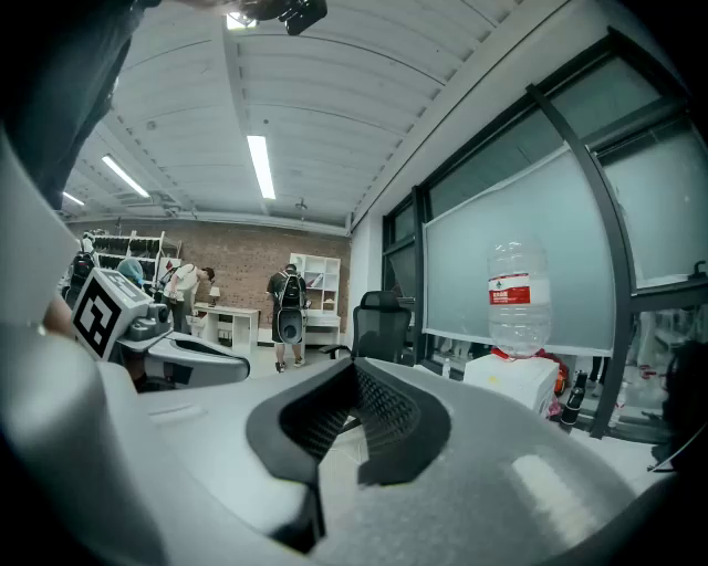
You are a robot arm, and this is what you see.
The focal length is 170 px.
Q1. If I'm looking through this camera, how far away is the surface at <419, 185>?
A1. Approximately 1.89 metres

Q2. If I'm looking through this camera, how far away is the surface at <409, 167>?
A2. Approximately 1.65 metres

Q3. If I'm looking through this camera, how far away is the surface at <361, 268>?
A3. Approximately 2.89 metres

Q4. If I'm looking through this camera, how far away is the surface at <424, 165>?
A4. Approximately 1.58 metres

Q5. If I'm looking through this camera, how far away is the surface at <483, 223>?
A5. Approximately 1.12 metres

